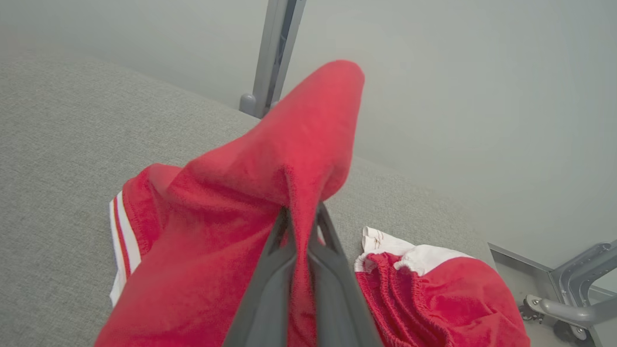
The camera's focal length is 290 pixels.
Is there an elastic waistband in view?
yes
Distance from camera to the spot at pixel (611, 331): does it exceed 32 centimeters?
yes
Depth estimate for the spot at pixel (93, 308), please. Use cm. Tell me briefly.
The distance between the lens and the spot at pixel (93, 308) is 18.7 centimeters.
